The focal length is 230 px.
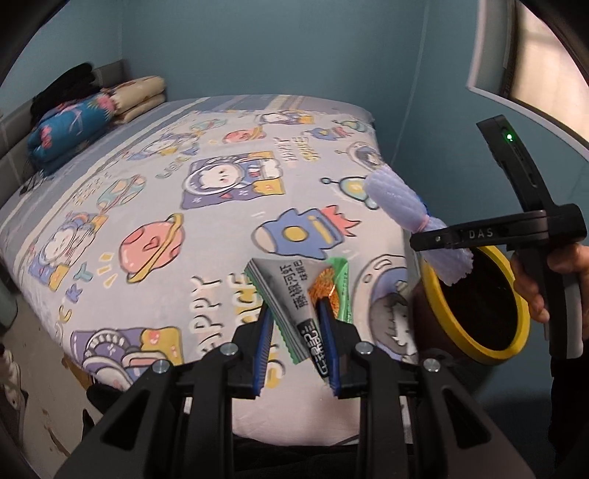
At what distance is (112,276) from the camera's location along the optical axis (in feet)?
1.055

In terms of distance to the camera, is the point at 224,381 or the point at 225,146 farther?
the point at 225,146

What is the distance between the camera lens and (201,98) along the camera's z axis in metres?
1.423

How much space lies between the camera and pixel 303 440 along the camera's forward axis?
0.205m

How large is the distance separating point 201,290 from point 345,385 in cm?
30.6

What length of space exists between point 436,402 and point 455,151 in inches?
41.26

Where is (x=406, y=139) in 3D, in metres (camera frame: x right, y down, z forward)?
(0.812, -0.812, 1.361)

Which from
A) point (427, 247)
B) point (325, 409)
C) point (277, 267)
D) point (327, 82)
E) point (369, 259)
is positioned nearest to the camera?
point (277, 267)

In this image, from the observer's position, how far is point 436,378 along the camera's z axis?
5.8 centimetres

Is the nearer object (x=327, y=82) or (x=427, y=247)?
(x=427, y=247)

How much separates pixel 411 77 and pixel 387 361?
1.846 m

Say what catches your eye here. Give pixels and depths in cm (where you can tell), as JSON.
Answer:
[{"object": "bed", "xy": [184, 228], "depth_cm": 42.0}, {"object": "window", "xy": [545, 63]}, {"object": "yellow-rimmed bin", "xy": [431, 291], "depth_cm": 27.6}, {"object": "silver snack wrapper", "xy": [291, 291], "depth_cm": 10.4}]

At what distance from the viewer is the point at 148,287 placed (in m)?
0.318

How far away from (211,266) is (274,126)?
71.4 centimetres

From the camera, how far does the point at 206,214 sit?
45.2 centimetres

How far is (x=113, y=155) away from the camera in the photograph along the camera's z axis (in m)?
0.708

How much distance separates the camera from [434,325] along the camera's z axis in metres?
0.271

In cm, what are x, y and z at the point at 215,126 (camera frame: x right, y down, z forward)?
(-35.3, -54.6, 84.9)
